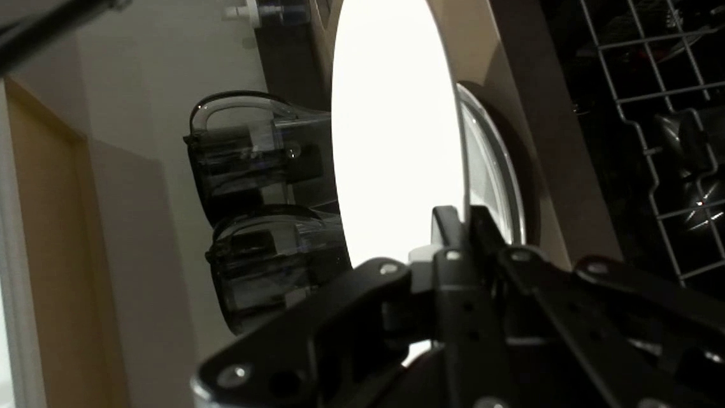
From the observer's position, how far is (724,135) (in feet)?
1.35

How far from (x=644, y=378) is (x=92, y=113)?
97.5cm

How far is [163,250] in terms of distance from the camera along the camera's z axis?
0.85 meters

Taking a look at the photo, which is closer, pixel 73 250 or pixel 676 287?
pixel 676 287

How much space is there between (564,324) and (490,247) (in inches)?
2.02

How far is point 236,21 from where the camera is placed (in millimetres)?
957

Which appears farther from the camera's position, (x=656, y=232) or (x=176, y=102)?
(x=176, y=102)

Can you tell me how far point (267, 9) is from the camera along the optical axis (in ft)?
2.86

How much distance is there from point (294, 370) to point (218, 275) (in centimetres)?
62.7

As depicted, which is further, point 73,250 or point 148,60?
point 148,60

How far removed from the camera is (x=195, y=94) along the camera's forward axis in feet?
3.00

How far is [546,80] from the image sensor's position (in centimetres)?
31.4

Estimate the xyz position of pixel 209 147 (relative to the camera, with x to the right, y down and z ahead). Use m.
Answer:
(-0.239, -0.088, 0.738)

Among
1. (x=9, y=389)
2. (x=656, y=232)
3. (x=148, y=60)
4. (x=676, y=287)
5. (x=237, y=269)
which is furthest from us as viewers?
(x=148, y=60)

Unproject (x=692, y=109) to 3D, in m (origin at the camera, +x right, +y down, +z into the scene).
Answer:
(0.306, -0.088, 0.421)

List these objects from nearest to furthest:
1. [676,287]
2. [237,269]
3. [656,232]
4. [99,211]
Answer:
[676,287] < [656,232] < [237,269] < [99,211]

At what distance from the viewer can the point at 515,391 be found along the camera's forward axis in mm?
73

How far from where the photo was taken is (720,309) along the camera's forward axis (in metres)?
0.10

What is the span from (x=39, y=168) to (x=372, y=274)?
0.74m

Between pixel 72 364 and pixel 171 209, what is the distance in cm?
30.0

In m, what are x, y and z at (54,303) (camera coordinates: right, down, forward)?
(-0.410, 0.133, 0.642)

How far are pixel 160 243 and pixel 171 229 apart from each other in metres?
0.03

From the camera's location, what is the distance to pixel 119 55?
35.23 inches
